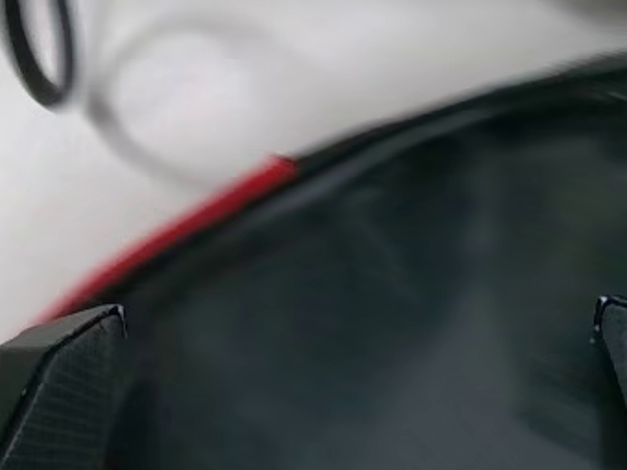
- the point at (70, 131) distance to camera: 173 mm.
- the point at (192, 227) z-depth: 119 mm.
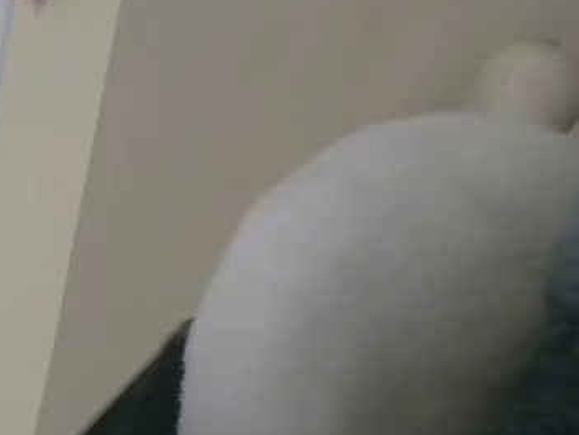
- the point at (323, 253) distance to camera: 61 mm.
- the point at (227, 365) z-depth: 62 mm.
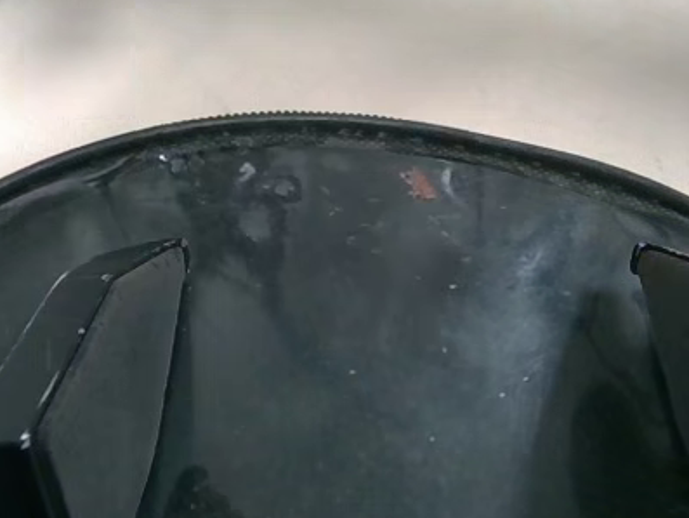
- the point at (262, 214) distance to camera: 120 mm.
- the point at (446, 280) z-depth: 113 mm.
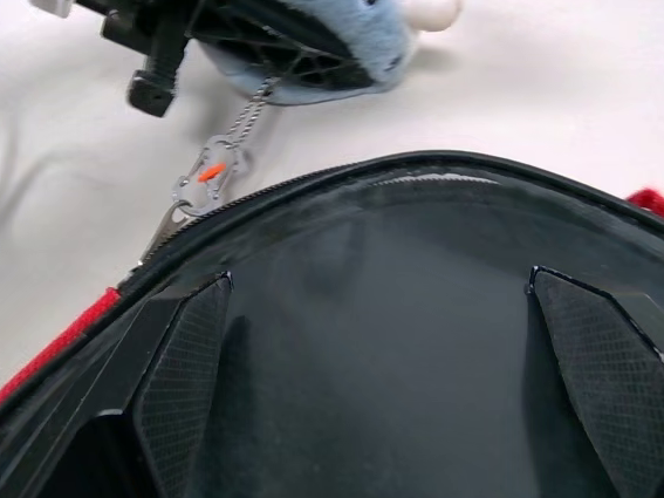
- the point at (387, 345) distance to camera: 106 mm.
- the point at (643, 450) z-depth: 67 mm.
